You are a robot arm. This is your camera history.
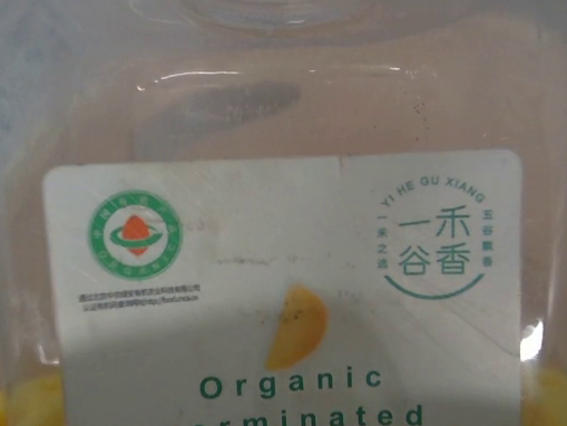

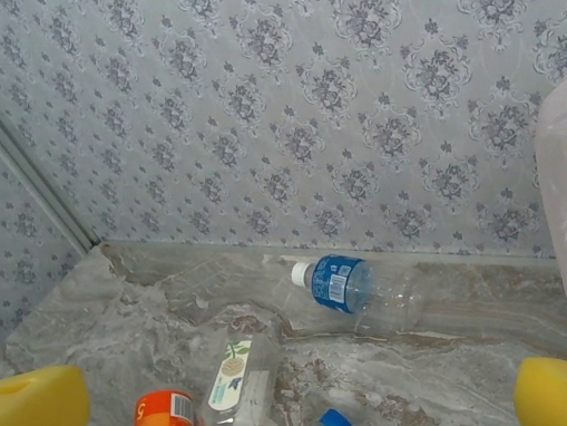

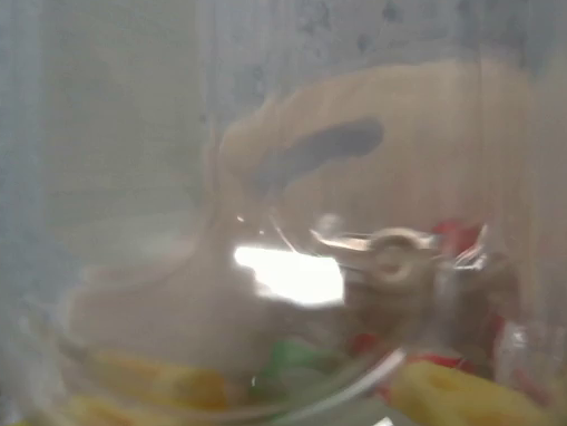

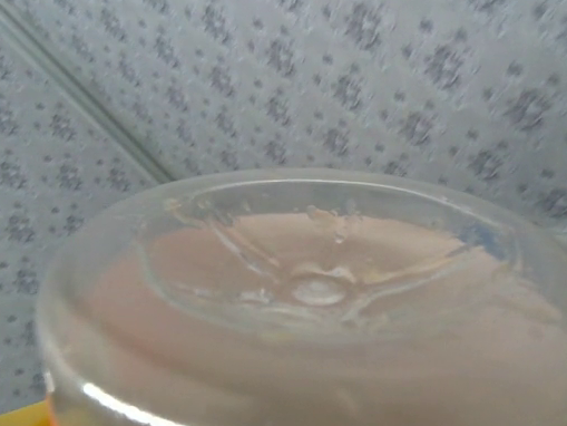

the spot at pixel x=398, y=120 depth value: 0.487 m
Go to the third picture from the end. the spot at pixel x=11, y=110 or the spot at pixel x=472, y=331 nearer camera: the spot at pixel x=472, y=331
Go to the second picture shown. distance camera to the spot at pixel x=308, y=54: 0.464 m
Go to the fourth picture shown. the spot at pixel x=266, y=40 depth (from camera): 0.492 m
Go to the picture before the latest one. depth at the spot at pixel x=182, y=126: 0.376 m
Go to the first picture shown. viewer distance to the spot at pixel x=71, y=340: 0.041 m
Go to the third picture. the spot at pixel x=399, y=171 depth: 0.255 m
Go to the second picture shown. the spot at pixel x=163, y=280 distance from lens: 0.696 m
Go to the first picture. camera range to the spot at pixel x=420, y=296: 0.042 m
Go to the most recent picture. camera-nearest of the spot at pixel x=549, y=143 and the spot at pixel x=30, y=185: the spot at pixel x=549, y=143
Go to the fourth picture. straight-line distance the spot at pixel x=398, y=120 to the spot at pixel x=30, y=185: 0.595 m
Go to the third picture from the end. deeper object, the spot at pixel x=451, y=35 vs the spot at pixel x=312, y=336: the spot at pixel x=312, y=336
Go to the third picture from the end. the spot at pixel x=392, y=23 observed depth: 0.410 m
